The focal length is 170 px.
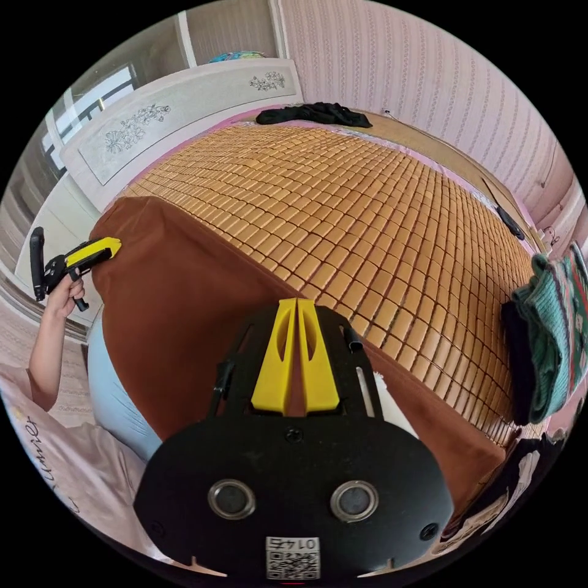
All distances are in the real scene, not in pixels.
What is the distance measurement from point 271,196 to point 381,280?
0.269 metres

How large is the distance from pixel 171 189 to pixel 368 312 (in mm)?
635

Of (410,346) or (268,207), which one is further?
(268,207)

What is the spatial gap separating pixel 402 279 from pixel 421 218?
17.7 cm

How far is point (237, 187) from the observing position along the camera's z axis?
34.1 cm

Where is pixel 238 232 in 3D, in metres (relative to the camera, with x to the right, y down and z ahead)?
(-0.099, -0.119, 0.281)

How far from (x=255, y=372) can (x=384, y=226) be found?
1.024 ft

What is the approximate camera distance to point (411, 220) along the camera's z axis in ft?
0.891

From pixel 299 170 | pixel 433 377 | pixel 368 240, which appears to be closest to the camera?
pixel 433 377

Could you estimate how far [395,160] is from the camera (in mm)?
386

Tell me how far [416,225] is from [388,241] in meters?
0.094

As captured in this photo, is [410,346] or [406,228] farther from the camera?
[406,228]

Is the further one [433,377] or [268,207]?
[268,207]

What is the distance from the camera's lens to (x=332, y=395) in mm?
60

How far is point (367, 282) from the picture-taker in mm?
227

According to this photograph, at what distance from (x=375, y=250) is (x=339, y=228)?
7.1cm

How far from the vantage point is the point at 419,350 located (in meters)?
0.184

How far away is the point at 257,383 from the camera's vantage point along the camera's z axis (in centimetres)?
6.5

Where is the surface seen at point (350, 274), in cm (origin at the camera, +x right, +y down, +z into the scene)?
(7.9, -3.7, 23.3)

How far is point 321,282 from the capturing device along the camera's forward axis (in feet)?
0.763

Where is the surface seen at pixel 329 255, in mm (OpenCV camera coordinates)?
(53, -66, 249)

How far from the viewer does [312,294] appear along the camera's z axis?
227mm

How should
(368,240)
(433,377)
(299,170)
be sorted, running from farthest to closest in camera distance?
(299,170)
(368,240)
(433,377)
